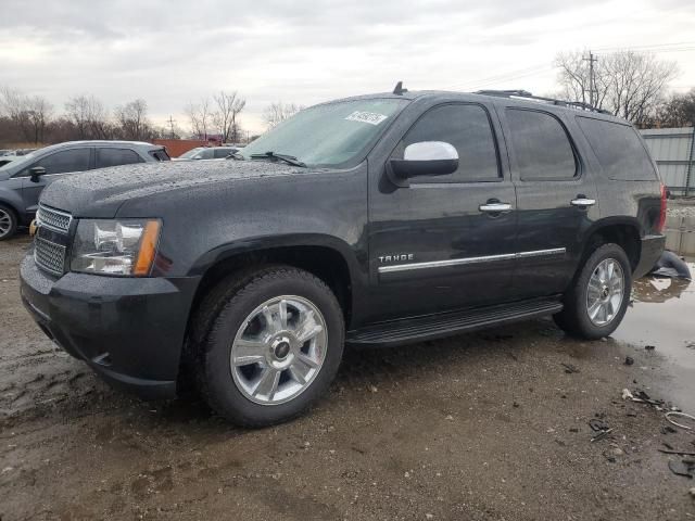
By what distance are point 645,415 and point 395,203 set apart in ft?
6.40

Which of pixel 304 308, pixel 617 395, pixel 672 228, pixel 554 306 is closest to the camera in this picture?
pixel 304 308

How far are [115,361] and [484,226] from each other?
234 cm

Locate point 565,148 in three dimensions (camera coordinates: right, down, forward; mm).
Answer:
(1670, -862, 4344)

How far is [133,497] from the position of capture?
239 cm

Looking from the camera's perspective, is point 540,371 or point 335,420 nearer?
point 335,420

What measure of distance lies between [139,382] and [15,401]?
1149 millimetres

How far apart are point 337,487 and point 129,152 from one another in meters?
8.61

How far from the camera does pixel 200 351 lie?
278 cm

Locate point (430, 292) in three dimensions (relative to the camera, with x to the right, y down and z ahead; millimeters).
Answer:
(518, 200, 3529)

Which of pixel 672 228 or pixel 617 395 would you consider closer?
pixel 617 395

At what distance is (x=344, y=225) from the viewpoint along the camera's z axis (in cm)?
308

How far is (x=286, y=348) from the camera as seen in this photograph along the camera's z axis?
300cm

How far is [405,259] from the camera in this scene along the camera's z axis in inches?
132

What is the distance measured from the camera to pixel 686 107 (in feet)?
180

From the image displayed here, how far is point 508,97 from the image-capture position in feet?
14.2

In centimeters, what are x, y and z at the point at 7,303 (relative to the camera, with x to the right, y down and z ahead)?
(-325, 41, 541)

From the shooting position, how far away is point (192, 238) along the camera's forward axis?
263cm

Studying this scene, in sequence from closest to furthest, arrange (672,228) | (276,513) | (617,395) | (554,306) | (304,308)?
(276,513), (304,308), (617,395), (554,306), (672,228)

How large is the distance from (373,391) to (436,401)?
1.30ft

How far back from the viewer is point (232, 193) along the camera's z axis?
278cm

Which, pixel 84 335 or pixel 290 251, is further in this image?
pixel 290 251

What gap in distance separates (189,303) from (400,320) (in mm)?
1393
